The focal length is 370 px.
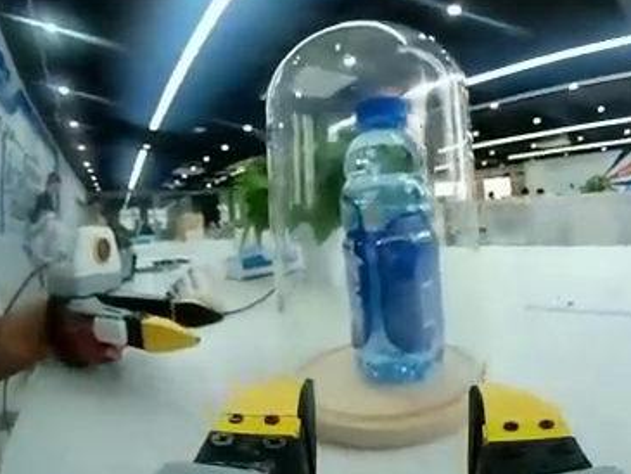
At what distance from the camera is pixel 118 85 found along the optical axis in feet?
12.596

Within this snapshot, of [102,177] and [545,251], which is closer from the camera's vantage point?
[545,251]

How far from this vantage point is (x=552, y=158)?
4345 millimetres

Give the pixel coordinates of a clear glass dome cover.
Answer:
[312,127]

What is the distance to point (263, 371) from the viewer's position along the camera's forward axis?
0.326 metres

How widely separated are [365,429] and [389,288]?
9.6 cm

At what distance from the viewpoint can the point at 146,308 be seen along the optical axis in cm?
33.1

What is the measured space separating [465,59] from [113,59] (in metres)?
3.958

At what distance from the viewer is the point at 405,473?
15.9 centimetres

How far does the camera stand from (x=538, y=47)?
292.7 centimetres

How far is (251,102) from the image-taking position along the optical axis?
461.0 cm

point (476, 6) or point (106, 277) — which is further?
point (476, 6)

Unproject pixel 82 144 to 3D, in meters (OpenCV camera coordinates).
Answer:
(-3.965, -1.377, 5.040)

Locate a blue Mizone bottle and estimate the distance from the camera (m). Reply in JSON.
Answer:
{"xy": [391, 248], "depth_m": 0.238}

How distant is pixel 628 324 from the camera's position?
0.273 meters

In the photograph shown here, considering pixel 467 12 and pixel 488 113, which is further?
pixel 488 113

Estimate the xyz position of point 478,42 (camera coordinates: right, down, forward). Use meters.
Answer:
(1.591, -1.998, 3.081)

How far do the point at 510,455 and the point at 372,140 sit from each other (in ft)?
0.734

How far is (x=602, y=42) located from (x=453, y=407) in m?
4.107
